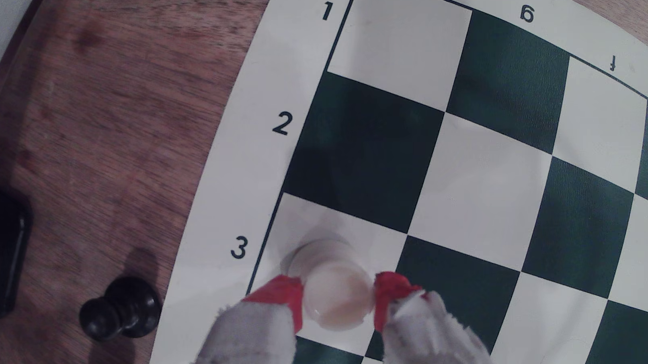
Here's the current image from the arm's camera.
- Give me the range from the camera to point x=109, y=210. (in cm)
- ~13.9 centimetres
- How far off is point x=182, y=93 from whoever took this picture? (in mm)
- ~142 millimetres
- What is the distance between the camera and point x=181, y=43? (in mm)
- ~144 millimetres
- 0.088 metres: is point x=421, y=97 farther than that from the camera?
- yes
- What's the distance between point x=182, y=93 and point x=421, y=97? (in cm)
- ~7.1 centimetres
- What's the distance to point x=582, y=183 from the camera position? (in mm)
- ~138 millimetres
